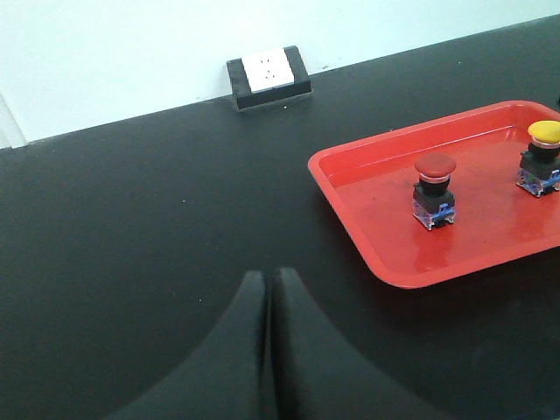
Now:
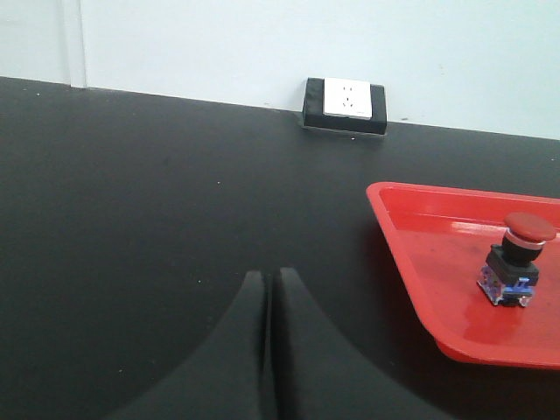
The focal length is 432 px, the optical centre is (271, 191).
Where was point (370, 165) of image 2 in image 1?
[307, 131]
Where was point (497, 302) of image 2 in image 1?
[430, 227]
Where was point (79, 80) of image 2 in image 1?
[17, 139]
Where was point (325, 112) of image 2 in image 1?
[253, 91]
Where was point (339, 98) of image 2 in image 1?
[260, 73]
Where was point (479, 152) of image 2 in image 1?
[397, 79]
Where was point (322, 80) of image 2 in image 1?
[240, 60]
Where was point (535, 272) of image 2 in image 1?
[451, 196]
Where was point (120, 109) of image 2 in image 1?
[68, 156]
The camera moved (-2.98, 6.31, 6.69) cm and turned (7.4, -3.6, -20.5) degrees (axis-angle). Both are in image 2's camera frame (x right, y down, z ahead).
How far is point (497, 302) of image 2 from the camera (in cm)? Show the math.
In image 1: (430, 227)
Lens distortion: small
Corrected for the turn = (430, 227) rotated by (-7.4, 3.6, 20.5) degrees = (432, 346)
Parallax in x = 432 - 497 = -65 px
Pixels from centre = 432 - 271 = 161 px
Depth = (focal length * move right - pixels from centre * move ahead) / parallax = (432 * (-2.98) - 161 * 6.69) / (-65) = (-1287.36 - 1077.09) / (-65) = -2364.45 / (-65) = 36.4 cm
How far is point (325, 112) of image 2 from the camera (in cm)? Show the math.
In image 1: (253, 91)
Lens distortion: small
Corrected for the turn = (253, 91) rotated by (-7.4, 3.6, 20.5) degrees = (305, 152)
Parallax in y = 152 - 112 = 40 px
Pixels from centre = 152 - 191 = -39 px
Depth = (focal length * move down - pixels from centre * move ahead) / parallax = (432 * 6.31 - (-39) * 6.69) / 40 = (2725.92 - (-260.91)) / 40 = 2986.83 / 40 = 74.7 cm
